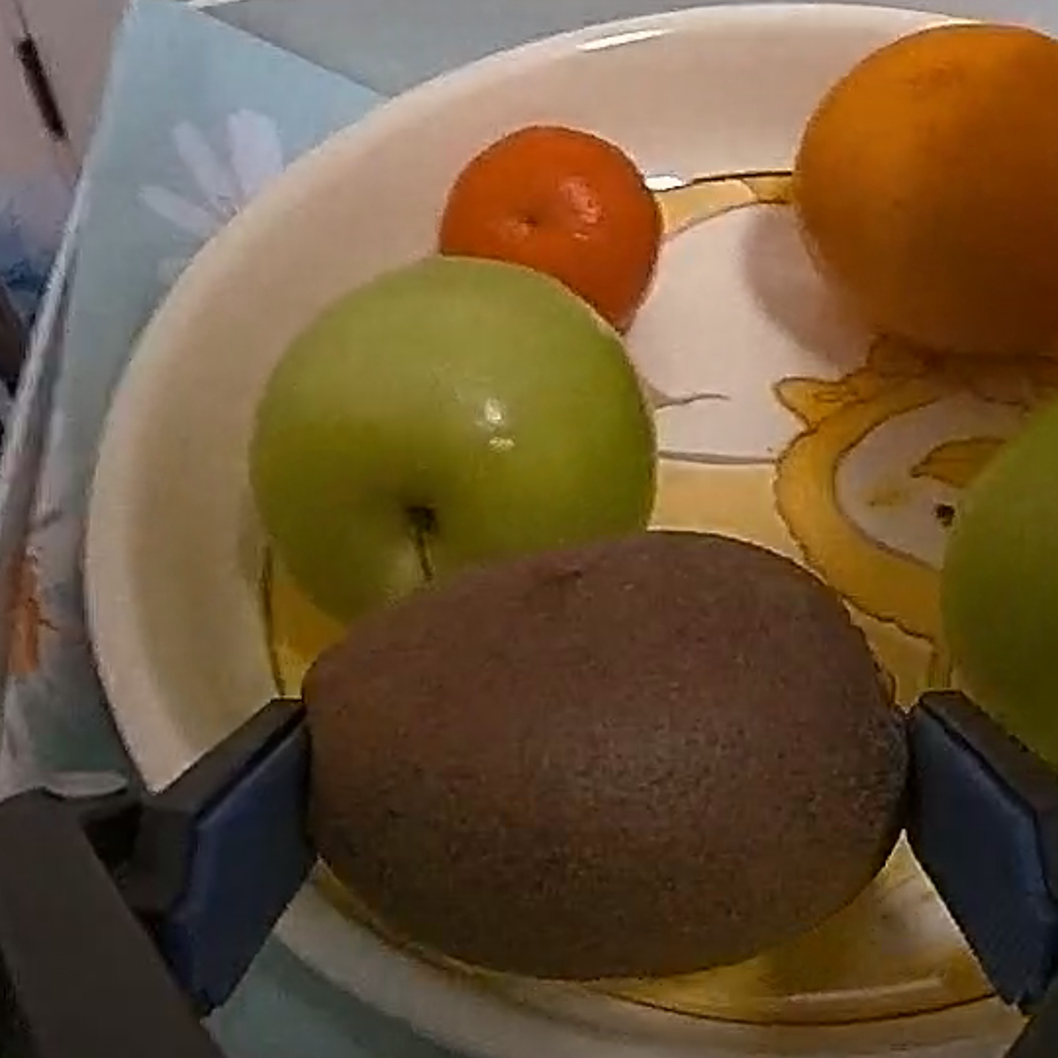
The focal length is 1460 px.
(1) Find the true width of the brown kiwi near (635, 753). Answer in inches. Digits only.
Solution: 2.2
(2) From the camera's point of view, is the brown kiwi near (635, 753) or the cream oval bowl near (755, 363) farther away?
Solution: cream oval bowl
(3) How far would I have to move to get from the brown kiwi near (635, 753) to the cream oval bowl near (755, 363) in a straight line, in inches? Digits only.
Solution: 4.9
